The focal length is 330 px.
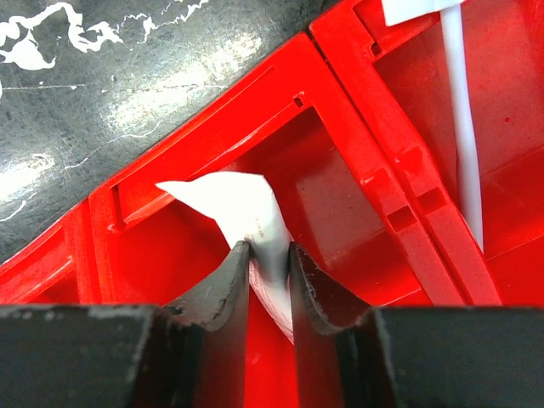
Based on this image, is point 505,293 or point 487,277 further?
point 505,293

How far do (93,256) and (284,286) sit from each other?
8.3 centimetres

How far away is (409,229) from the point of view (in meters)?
0.100

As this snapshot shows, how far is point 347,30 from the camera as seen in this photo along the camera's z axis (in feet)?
0.357

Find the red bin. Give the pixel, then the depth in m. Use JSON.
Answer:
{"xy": [365, 153], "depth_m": 0.097}

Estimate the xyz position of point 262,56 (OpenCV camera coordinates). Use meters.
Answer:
(-0.006, -0.069, 0.151)

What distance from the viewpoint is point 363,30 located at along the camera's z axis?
4.18 inches

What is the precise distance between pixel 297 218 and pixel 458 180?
3.31 inches

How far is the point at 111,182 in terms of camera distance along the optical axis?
0.485ft

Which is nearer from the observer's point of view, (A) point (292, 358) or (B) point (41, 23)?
(B) point (41, 23)

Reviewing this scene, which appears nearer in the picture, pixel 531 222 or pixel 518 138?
pixel 518 138

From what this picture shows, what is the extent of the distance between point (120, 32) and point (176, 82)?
0.031 meters

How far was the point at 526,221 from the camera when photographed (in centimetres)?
18.8

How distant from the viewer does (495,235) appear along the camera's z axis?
0.632 ft

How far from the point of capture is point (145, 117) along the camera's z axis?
0.546 feet

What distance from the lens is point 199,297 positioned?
8.5cm

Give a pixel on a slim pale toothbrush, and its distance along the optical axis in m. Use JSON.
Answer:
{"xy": [460, 119], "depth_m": 0.134}

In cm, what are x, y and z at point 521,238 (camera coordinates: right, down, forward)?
(14.4, 1.8, 19.3)
